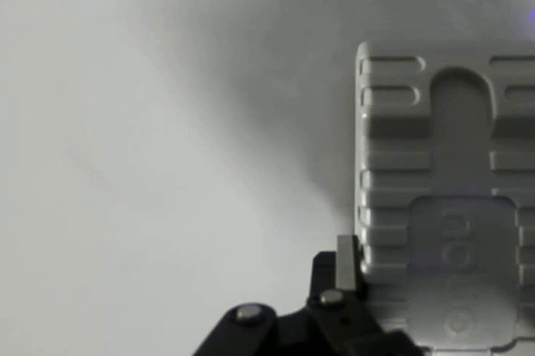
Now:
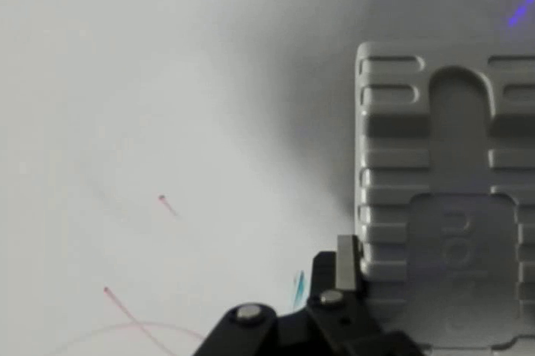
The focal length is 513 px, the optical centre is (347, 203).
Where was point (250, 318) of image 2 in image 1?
on the gripper
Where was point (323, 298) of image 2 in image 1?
on the gripper
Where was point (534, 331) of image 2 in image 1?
moved
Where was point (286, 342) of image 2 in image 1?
on the gripper
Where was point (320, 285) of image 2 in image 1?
on the gripper
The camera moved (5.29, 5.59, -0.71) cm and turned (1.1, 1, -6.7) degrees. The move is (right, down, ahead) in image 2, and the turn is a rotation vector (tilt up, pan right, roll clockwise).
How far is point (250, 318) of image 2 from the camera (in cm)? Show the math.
Match in image 1: it moves with the camera, so can't triangulate
Depth ~ 11.7 cm
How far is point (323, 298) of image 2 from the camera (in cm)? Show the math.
Match in image 1: it moves with the camera, so can't triangulate
Depth ~ 12.4 cm
